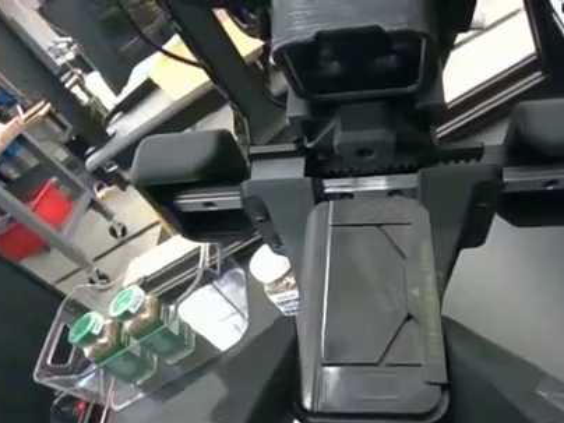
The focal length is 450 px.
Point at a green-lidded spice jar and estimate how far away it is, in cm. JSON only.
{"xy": [97, 332], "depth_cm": 53.9}
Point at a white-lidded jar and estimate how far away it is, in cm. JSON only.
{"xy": [270, 265], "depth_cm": 43.8}
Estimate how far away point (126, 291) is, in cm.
55.2
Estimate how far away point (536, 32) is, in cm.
51.7
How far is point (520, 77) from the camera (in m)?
0.594
